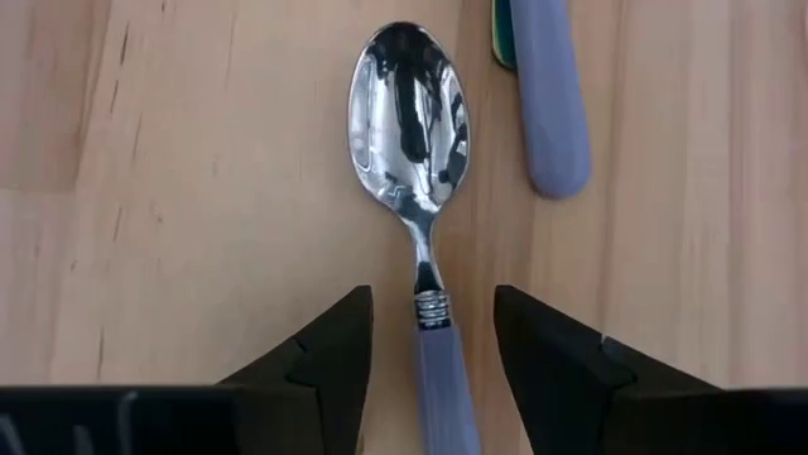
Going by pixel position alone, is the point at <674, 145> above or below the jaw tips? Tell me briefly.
The point at <674, 145> appears above the jaw tips in the image.
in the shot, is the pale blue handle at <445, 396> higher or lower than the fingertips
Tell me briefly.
In the shot, the pale blue handle at <445, 396> appears lower than the fingertips.
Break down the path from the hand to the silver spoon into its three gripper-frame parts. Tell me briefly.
The move is 0.9 centimetres to the left, 4.5 centimetres up and 1.4 centimetres forward.
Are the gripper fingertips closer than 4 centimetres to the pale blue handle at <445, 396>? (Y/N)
Y.
